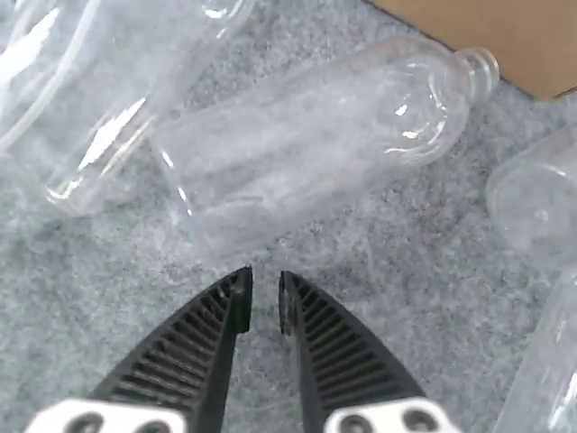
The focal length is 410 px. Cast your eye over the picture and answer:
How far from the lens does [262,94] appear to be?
0.146 meters

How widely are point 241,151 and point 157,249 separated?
0.142 feet

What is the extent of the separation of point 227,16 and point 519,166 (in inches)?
4.90

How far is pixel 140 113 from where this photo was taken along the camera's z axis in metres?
0.137

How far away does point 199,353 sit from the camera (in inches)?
3.66

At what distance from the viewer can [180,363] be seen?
0.293 ft

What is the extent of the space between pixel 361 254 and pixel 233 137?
6.1 cm

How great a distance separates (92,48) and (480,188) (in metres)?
0.148

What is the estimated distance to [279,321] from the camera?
0.456 ft

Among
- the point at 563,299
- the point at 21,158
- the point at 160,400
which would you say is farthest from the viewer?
the point at 563,299

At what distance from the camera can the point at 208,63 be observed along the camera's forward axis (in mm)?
143

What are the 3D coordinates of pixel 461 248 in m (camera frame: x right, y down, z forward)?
(0.062, 0.012, 0.154)

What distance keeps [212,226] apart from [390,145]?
0.236 feet

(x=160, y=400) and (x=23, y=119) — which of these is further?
(x=23, y=119)

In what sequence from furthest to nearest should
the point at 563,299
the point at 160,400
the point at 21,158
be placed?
the point at 563,299 > the point at 21,158 > the point at 160,400

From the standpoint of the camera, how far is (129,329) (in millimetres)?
131

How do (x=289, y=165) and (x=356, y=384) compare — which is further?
(x=289, y=165)

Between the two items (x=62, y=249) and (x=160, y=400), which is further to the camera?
(x=62, y=249)

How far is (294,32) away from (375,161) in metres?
0.056

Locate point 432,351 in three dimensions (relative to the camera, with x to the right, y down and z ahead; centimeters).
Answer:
(4.9, 4.9, 14.8)

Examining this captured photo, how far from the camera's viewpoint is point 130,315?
13.1cm

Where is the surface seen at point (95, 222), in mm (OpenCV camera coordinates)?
(-65, 2, 132)

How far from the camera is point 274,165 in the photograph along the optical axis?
0.469 feet
